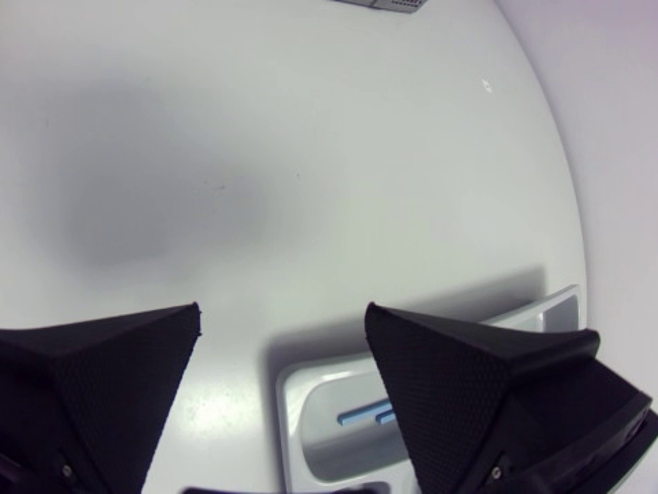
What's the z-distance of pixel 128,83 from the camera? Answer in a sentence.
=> Along the camera's viewing axis, pixel 128,83 is 15.8 cm out.
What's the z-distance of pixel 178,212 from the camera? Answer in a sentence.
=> Along the camera's viewing axis, pixel 178,212 is 16.8 cm out.
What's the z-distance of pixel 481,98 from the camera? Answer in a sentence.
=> Along the camera's viewing axis, pixel 481,98 is 33.0 cm out.
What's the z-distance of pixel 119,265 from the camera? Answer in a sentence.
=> Along the camera's viewing axis, pixel 119,265 is 15.0 cm out.
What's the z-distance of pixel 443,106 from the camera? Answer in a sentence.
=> Along the camera's viewing axis, pixel 443,106 is 28.7 cm out.
